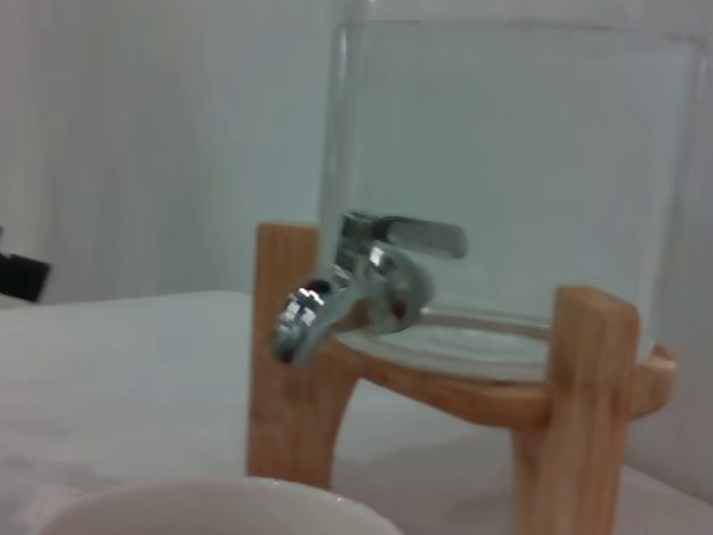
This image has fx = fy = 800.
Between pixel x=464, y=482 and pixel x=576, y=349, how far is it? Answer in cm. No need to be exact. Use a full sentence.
In the real scene, pixel x=576, y=349 and pixel x=464, y=482 are separated by 22 cm, point to point.
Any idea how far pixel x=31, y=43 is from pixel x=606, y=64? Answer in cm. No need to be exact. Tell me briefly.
The distance from pixel x=31, y=43 to pixel x=606, y=64 is 89 cm.
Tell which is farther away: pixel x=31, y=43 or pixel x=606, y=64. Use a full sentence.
Of the pair pixel x=31, y=43 and pixel x=606, y=64, the one farther out is pixel x=31, y=43.
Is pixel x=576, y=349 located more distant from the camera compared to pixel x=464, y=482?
No
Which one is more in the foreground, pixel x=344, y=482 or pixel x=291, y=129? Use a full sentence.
Between pixel x=344, y=482 and pixel x=291, y=129, the one closer to the camera is pixel x=344, y=482.
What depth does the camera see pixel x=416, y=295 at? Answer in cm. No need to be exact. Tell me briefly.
The picture puts pixel x=416, y=295 at a depth of 30 cm.
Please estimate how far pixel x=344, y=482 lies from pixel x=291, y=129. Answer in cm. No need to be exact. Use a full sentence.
The vector from pixel x=344, y=482 to pixel x=291, y=129 has a length of 34 cm.
